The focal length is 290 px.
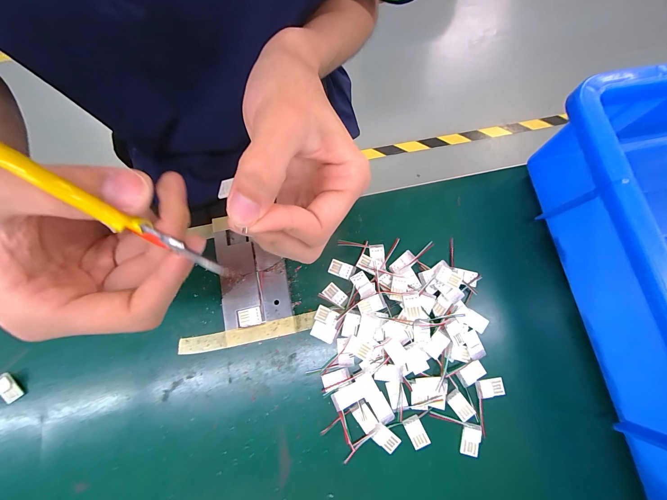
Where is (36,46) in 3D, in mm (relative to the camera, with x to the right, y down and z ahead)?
(-228, -157, 219)

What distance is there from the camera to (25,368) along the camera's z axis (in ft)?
0.691

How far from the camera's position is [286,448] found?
19.7 cm

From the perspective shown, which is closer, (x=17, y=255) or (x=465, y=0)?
(x=17, y=255)

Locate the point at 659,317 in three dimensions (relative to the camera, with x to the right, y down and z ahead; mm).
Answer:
(168, 35, 147)

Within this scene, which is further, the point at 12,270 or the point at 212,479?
the point at 212,479

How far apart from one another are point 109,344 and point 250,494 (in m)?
0.148

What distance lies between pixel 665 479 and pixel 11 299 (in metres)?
0.355

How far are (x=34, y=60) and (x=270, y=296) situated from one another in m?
0.265

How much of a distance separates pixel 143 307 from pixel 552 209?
273 millimetres

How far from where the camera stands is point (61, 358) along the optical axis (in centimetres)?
21.3

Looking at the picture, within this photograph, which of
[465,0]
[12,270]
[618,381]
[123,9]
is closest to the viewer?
[12,270]

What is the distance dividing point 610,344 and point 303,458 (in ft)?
0.713

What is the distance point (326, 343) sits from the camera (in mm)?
211

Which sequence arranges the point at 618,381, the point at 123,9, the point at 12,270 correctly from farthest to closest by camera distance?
1. the point at 123,9
2. the point at 618,381
3. the point at 12,270

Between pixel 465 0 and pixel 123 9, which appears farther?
pixel 465 0

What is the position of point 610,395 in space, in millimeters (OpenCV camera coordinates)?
(190, 100, 195)

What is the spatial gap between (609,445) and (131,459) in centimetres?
32.5

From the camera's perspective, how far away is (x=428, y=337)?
0.205 meters

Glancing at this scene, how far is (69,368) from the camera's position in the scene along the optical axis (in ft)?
0.695

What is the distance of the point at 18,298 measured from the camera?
0.119m

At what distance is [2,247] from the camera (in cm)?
11.8

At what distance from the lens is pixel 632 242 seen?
154 millimetres
